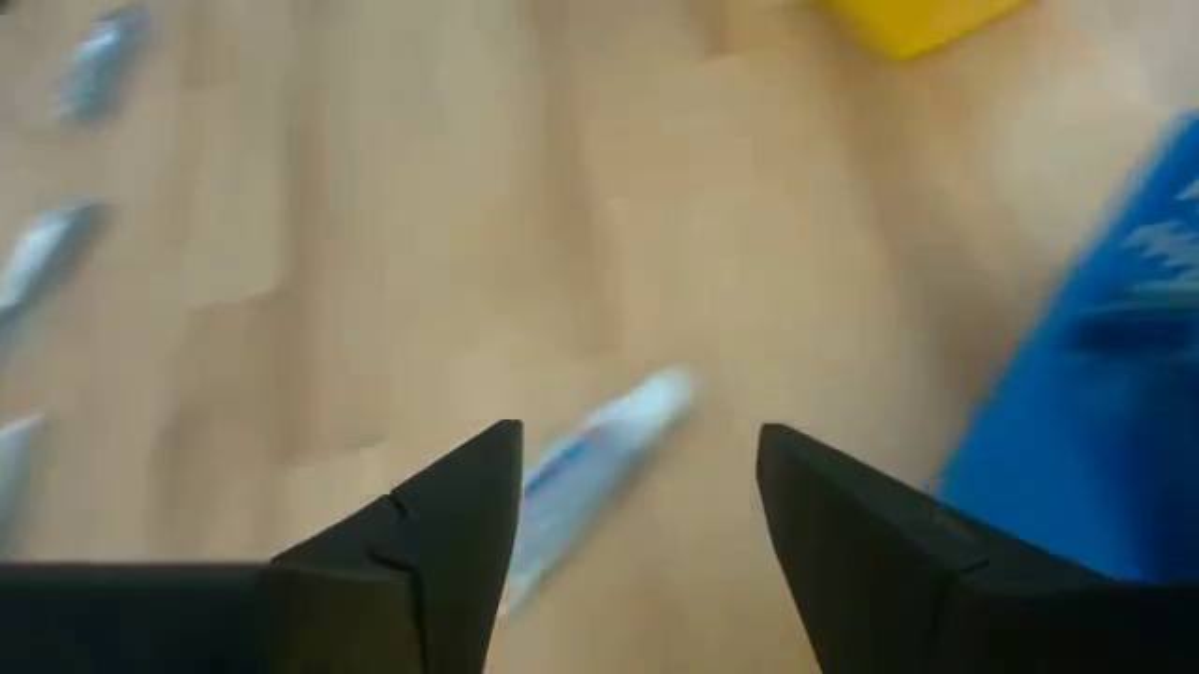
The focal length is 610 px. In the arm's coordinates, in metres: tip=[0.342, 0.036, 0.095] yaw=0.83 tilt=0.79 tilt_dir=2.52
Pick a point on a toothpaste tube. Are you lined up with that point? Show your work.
Toothpaste tube: at (591, 459)
Going straight down, the gripper lands at: (664, 525)
Gap right in the picture ≈ -0.023 m
Gap up in the picture ≈ 0.018 m
Picture right, in the arm's axes = (cos(yaw), sin(yaw)) = (cos(0.83), sin(0.83)) = (0.675, 0.738)
Picture up, in the arm's axes = (-sin(yaw), cos(yaw)) = (-0.738, 0.675)
Move = gap right × picture right + gap up × picture up = -0.023 × (0.675, 0.738) + 0.018 × (-0.738, 0.675) = (-0.029, -0.005) m
New position = tip + move = (0.342, 0.036) + (-0.029, -0.005) = (0.313, 0.031) m
Length of the move = √((-0.029)² + (-0.005)²) = 0.029 m
Lined up (within 0.02 m)? 0.029 ≥ 0.02, so no
